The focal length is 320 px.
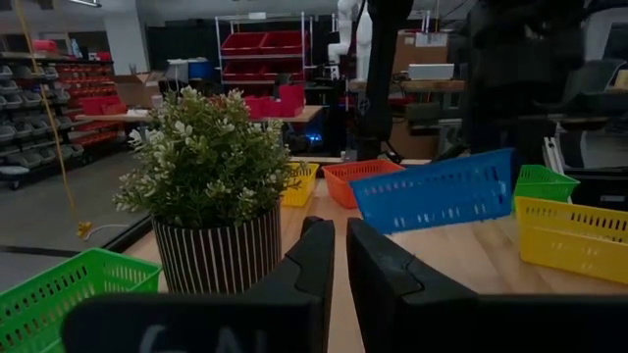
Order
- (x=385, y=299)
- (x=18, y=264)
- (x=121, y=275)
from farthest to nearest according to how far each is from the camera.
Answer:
(x=18, y=264), (x=121, y=275), (x=385, y=299)

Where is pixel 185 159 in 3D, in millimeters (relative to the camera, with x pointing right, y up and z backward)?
(-111, 17, -270)

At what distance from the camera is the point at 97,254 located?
14.73 inches

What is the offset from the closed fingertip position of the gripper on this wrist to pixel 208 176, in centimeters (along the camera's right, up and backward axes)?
(-10.3, 2.1, -16.4)

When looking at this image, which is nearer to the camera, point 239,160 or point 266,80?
point 239,160

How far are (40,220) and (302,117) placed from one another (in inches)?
79.90

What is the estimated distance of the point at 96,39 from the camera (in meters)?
3.422

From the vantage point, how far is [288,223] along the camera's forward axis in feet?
1.811

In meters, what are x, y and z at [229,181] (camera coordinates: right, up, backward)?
(-0.074, -0.002, -0.270)

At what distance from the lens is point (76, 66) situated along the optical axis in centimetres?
296.1

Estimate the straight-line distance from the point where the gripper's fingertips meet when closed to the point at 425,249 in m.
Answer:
0.396

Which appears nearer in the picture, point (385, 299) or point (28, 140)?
point (385, 299)

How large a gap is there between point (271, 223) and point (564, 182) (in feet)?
1.737

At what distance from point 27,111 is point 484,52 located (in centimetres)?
384.5

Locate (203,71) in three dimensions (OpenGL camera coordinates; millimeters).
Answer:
(-953, 917, -2674)

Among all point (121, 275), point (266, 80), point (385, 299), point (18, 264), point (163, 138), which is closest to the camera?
point (385, 299)

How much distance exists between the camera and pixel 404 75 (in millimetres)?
1897

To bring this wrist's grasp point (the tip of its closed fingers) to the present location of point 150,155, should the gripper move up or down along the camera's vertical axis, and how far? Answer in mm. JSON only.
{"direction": "up", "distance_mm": 40}

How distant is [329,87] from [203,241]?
2.080 m

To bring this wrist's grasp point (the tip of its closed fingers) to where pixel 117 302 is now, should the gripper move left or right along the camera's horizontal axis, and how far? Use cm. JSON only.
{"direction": "left", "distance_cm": 3.1}

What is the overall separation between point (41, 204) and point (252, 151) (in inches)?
121.17

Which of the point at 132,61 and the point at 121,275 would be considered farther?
the point at 132,61

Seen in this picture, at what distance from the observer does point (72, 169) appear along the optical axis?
3.269 meters

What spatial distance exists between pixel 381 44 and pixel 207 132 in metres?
0.453

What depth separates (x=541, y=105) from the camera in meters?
0.291

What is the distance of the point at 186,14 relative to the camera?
3332 mm

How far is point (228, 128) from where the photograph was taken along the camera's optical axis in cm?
28.0
